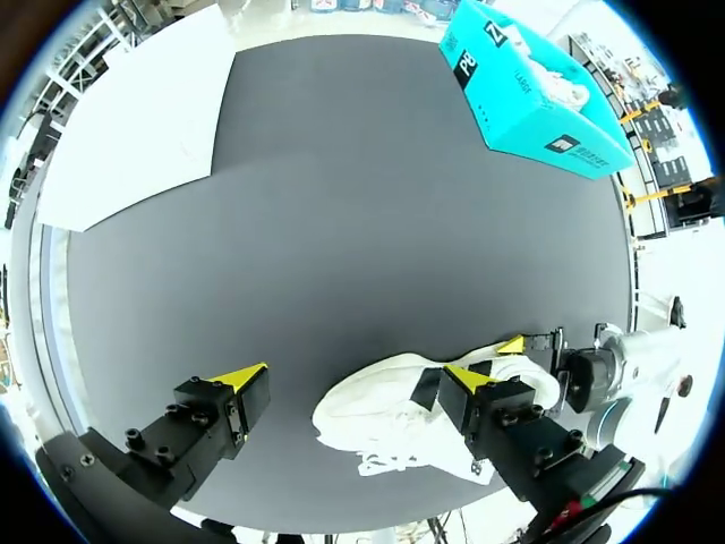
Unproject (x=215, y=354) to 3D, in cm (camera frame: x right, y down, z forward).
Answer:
(-18.6, 9.9, 26.1)

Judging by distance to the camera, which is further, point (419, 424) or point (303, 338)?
point (303, 338)

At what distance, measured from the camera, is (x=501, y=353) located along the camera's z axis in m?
0.26

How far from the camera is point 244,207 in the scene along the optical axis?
0.27 metres

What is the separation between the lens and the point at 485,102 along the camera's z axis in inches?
10.10

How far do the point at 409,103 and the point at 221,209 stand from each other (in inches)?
12.16

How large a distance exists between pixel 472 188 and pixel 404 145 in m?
0.11

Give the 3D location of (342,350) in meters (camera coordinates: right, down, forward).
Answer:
(-0.019, 0.086, 0.276)

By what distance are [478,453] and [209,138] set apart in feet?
1.38

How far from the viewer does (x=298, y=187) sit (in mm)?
272

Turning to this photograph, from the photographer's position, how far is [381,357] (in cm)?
28.0

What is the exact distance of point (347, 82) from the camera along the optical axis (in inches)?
10.94

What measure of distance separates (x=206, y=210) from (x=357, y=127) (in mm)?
230

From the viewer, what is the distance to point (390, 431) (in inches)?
8.01

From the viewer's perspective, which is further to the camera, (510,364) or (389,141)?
(389,141)

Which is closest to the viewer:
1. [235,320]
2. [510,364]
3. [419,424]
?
[419,424]

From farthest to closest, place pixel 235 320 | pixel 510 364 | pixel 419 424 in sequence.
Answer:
pixel 235 320 > pixel 510 364 > pixel 419 424

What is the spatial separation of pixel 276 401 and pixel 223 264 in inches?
7.35

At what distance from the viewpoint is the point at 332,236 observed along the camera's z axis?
0.28 m

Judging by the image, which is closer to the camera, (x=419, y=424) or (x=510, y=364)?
(x=419, y=424)

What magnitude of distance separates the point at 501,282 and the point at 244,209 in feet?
1.17

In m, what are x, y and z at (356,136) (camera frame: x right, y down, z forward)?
(-0.003, -0.188, 0.279)

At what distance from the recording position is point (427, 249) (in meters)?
0.29
